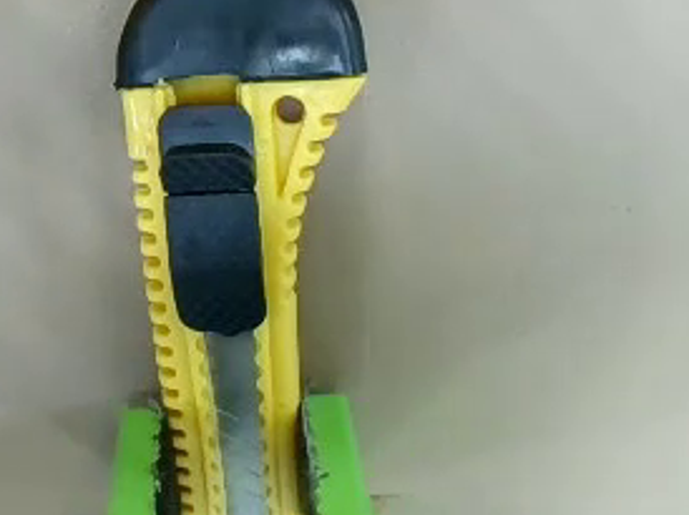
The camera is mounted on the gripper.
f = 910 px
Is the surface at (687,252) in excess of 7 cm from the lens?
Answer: yep
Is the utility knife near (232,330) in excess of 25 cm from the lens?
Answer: nope
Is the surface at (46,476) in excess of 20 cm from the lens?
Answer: nope
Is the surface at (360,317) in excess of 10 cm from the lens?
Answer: yep
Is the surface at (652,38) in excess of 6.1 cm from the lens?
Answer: yep
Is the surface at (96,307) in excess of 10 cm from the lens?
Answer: yep
